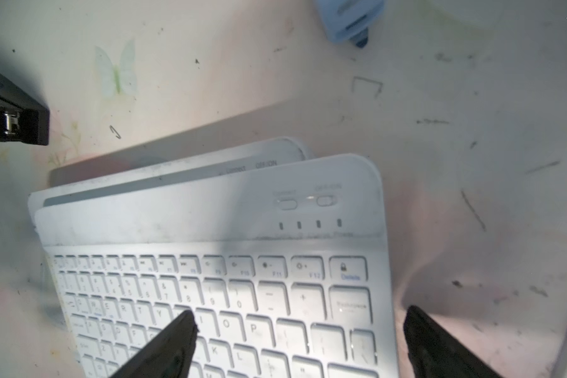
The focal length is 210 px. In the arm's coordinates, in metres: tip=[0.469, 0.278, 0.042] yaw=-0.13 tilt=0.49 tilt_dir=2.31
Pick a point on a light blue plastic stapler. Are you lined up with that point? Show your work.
Light blue plastic stapler: pixel (347, 16)
Going straight down, the gripper lands at: (296, 316)
Offset right in the image ≈ 0.018 m
Offset up in the image ≈ 0.110 m
Image right, in the arm's axes = (cos(yaw), sin(yaw)) = (cos(-0.13), sin(-0.13)) = (0.992, -0.130)
Image up, in the arm's axes = (-sin(yaw), cos(yaw)) = (0.130, 0.992)
Move = offset right × image right + offset up × image up = 0.018 × (0.992, -0.130) + 0.110 × (0.130, 0.992) = (0.032, 0.107) m
Goal = tip + move = (0.469, 0.278) + (0.032, 0.107) = (0.501, 0.385) m
Distance to move = √(0.032² + 0.107²) = 0.112 m
Lined up (within 0.02 m)? 0.112 ≥ 0.02, so no
